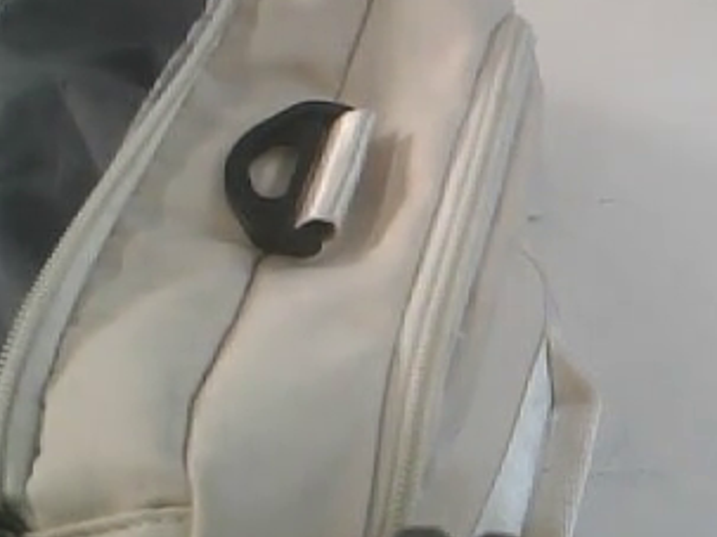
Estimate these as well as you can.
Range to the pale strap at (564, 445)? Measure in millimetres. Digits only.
414
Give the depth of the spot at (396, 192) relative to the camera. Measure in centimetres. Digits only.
29
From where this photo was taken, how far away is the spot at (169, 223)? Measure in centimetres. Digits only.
29
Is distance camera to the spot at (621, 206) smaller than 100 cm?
Yes
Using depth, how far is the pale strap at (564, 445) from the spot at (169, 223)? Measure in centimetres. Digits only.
19
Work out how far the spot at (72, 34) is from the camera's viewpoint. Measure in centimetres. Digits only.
35
